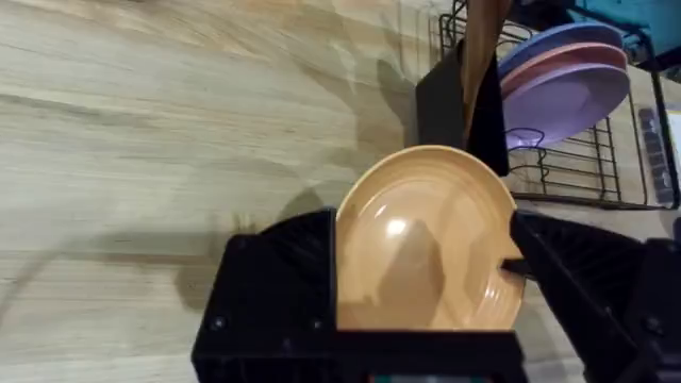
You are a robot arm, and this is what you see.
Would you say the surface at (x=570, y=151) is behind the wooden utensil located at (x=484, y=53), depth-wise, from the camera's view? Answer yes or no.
Yes
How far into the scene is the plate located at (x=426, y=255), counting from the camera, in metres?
0.244 metres
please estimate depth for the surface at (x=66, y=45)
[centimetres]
37.4 centimetres
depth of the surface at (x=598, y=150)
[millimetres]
692 millimetres
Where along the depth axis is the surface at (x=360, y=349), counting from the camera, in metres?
0.112 metres
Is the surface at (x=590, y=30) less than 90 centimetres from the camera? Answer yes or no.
Yes
